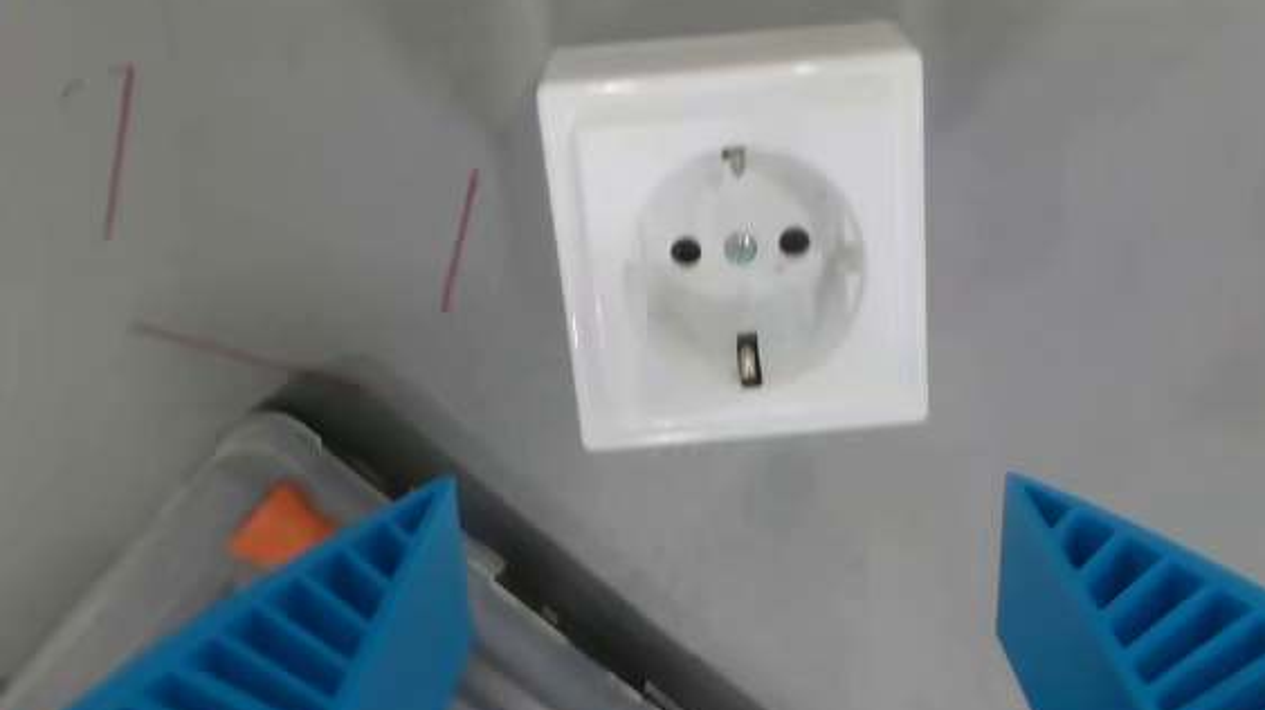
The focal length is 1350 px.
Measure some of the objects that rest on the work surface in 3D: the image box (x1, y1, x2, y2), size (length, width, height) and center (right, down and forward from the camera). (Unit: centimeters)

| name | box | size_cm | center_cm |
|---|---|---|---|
| white power socket | [539, 25, 926, 449] | [6.3, 5.9, 4.8] | [1.9, -2.3, 24.6] |

